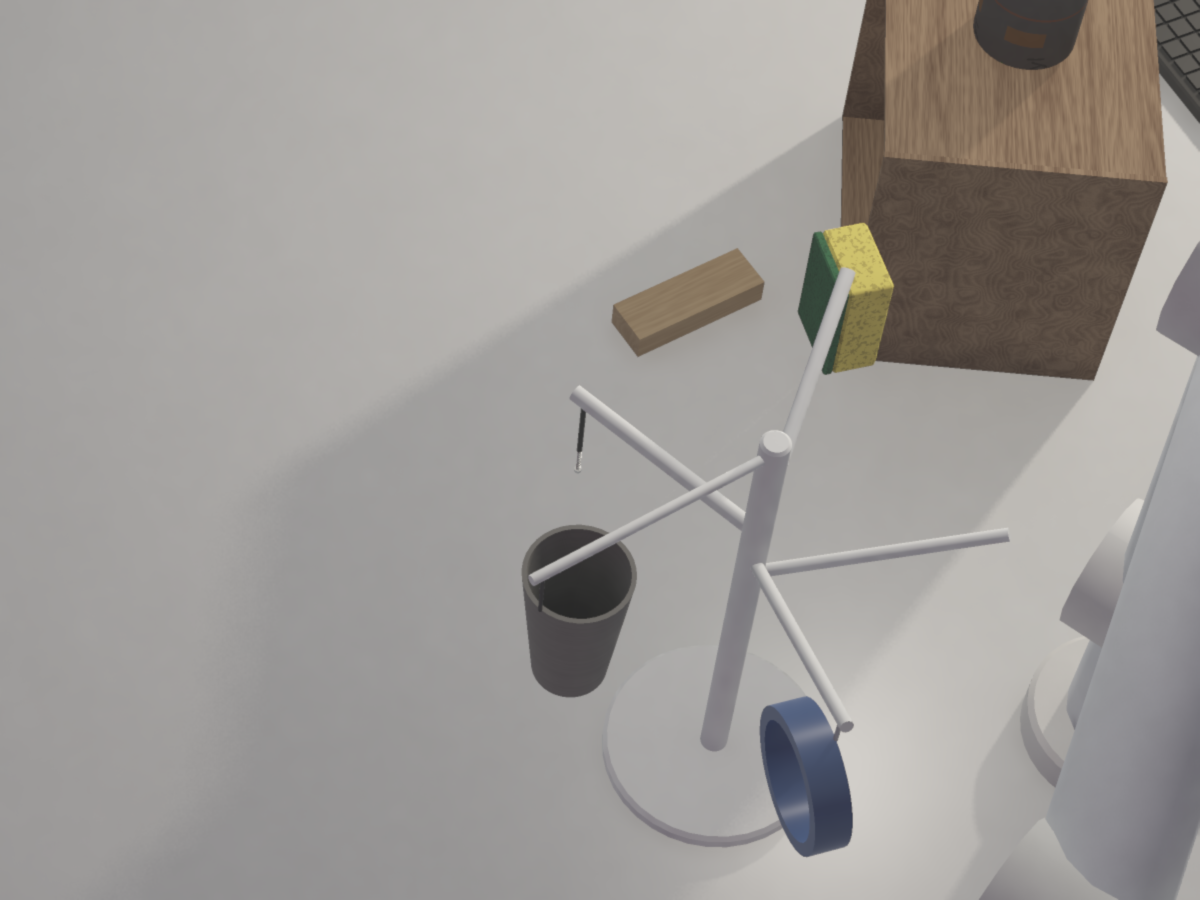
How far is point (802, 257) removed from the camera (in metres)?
2.14

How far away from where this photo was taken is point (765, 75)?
88.45 inches

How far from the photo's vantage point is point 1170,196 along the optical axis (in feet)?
7.22

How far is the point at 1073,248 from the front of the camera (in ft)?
6.41

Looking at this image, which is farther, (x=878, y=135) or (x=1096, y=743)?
(x=878, y=135)

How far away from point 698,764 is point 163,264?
600mm

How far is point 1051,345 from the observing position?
205.3cm

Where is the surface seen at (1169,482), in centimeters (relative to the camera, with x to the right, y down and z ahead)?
(30.0, 1.7, 139.8)

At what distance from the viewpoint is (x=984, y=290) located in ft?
6.57

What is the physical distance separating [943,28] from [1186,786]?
2.549ft

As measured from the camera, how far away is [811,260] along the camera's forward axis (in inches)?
67.91

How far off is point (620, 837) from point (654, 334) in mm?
421

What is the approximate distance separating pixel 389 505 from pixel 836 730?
531 millimetres

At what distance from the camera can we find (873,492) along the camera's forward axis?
2.01m

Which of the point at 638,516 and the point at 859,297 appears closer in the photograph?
the point at 859,297

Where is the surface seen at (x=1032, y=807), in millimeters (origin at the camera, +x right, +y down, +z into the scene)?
(305, 252, 1872)

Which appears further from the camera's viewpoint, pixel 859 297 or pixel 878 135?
pixel 878 135
